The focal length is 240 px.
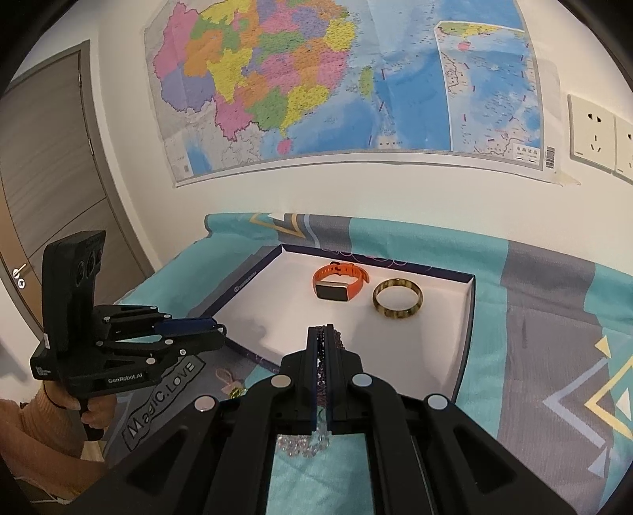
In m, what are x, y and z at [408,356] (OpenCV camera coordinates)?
(0.090, 0.083, 0.221)

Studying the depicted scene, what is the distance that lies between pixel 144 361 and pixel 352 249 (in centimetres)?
35.2

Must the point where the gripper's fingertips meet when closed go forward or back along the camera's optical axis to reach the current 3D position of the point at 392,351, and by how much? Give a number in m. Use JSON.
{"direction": "forward", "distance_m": 0.102}

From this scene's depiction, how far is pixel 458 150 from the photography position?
0.818 ft

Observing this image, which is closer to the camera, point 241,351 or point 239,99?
point 241,351

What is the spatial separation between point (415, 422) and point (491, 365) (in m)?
0.192

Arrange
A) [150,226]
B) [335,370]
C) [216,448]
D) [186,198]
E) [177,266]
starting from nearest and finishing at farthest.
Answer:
[216,448]
[335,370]
[177,266]
[186,198]
[150,226]

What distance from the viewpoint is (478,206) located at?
0.901 feet

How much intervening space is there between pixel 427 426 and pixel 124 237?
1584mm

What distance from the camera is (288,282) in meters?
0.357

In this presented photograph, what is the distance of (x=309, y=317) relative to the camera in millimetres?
294

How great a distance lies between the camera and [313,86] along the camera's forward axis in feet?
0.955

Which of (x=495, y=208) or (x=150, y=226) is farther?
(x=150, y=226)

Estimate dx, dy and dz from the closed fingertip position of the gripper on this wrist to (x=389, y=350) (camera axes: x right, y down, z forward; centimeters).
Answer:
(7.2, 4.1, 10.3)

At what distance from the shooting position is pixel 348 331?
264 mm

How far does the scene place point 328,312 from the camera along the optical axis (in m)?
0.293

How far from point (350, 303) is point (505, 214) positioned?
0.829 ft

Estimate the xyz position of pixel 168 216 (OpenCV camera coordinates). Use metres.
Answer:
(-0.614, -0.235, 0.841)

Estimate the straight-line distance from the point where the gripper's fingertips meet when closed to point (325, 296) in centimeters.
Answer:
18.0

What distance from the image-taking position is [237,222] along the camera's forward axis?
54.5cm

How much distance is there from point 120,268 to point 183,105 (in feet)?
3.698

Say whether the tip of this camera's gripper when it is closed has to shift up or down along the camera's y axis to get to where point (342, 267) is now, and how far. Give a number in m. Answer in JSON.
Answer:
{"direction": "up", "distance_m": 0.046}

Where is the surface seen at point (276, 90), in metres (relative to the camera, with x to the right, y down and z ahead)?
(-0.070, -0.312, 0.321)

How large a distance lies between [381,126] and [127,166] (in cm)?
124.0

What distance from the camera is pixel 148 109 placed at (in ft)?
1.707

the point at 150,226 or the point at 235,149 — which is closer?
the point at 235,149

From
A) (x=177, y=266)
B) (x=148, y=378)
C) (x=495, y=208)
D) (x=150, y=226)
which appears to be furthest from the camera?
(x=150, y=226)
